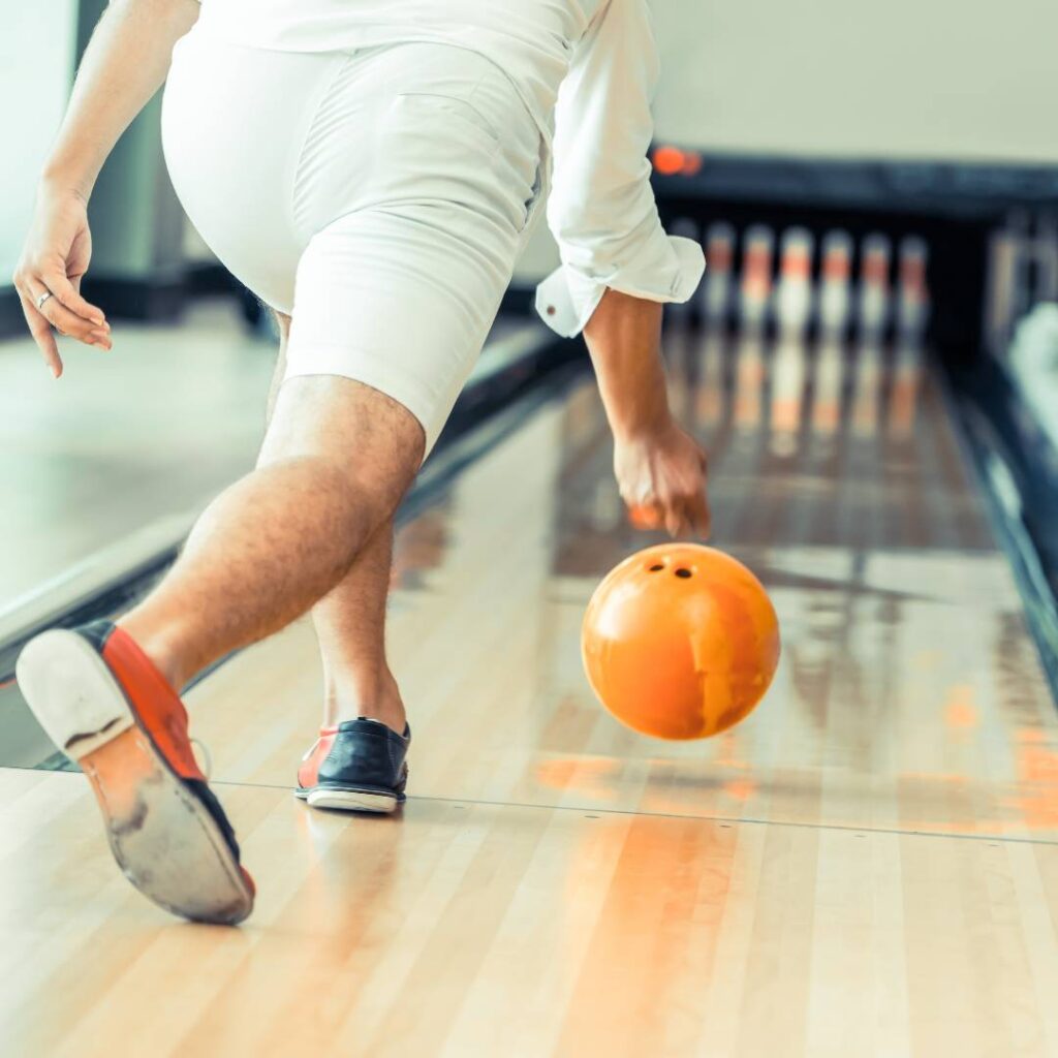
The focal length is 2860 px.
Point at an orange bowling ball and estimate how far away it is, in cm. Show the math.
Position in the image: (680, 642)
Edges: (581, 654), (778, 626)
Size in pixels = √((778 - 581)² + (654 - 626)²) = 199 px
True size ≈ 22.1 cm
Depth = focal length · true size / size in pixels = 2860 · 22.1 / 199 = 317.6 cm
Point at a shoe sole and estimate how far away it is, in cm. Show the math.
Position in the image: (132, 784)
Edges: (35, 638), (227, 924)
Size in pixels = √((227 - 35)² + (924 - 638)²) = 344 px
True size ≈ 29.0 cm
Depth = focal length · true size / size in pixels = 2860 · 29.0 / 344 = 241.1 cm
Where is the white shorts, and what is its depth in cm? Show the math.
Position in the image: (359, 201)
Edges: (184, 36), (489, 324)
Size in pixels = √((489 - 184)² + (324 - 36)²) = 419 px
True size ≈ 38.9 cm
Depth = focal length · true size / size in pixels = 2860 · 38.9 / 419 = 265.5 cm
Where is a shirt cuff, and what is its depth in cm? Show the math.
Position in the image: (647, 283)
Edges: (536, 309), (704, 262)
Size in pixels = √((704 - 536)² + (309 - 262)²) = 174 px
True size ≈ 18.8 cm
Depth = focal length · true size / size in pixels = 2860 · 18.8 / 174 = 309.0 cm
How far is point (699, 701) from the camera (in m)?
3.16
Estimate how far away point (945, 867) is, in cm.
292.3
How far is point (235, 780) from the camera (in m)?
3.10
